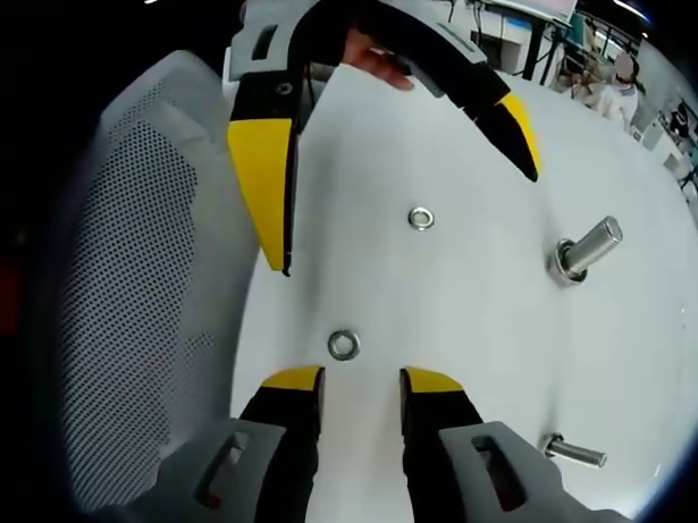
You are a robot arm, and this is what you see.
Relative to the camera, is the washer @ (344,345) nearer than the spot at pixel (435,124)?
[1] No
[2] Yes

[2] Yes

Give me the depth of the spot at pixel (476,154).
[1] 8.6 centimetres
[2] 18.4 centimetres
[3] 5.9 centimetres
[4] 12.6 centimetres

[2] 18.4 centimetres

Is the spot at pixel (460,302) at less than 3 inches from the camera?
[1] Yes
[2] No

[2] No

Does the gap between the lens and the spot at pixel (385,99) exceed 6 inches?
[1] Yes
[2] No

[1] Yes

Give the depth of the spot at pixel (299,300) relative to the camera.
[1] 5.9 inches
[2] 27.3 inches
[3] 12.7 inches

[1] 5.9 inches

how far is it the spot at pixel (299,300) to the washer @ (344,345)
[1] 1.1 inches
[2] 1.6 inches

[2] 1.6 inches

